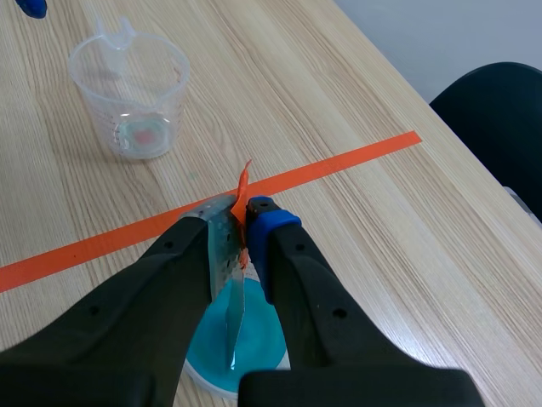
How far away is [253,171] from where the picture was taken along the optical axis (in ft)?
1.173

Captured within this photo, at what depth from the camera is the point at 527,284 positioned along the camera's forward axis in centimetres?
36.5

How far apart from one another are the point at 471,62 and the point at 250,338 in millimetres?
920

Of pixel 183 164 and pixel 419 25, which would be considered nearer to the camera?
pixel 183 164

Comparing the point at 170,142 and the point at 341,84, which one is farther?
the point at 341,84

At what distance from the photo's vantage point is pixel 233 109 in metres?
0.398

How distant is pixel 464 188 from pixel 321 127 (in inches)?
7.87

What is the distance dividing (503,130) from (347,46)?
266mm

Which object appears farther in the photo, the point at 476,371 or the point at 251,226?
the point at 476,371

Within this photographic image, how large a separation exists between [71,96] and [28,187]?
0.117m

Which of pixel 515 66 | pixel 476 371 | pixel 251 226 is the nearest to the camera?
pixel 251 226

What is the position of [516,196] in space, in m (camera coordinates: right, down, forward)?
(0.374, -0.011, 0.496)

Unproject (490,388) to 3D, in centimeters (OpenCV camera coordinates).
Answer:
(19.9, 16.8, 29.6)

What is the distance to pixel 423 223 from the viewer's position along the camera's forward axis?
37.5cm

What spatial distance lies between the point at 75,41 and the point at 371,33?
29.15 inches

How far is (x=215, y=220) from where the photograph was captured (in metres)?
0.110

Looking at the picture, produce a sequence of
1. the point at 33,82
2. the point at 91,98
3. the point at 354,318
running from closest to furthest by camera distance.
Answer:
the point at 354,318 < the point at 91,98 < the point at 33,82

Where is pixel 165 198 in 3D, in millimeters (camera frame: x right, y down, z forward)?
(-100, -4, 318)

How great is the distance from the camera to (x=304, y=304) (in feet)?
0.235

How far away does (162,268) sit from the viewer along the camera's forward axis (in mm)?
80

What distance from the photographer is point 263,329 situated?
0.266 metres

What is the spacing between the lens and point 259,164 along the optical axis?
36.4 centimetres

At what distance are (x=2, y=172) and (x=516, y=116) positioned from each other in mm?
625
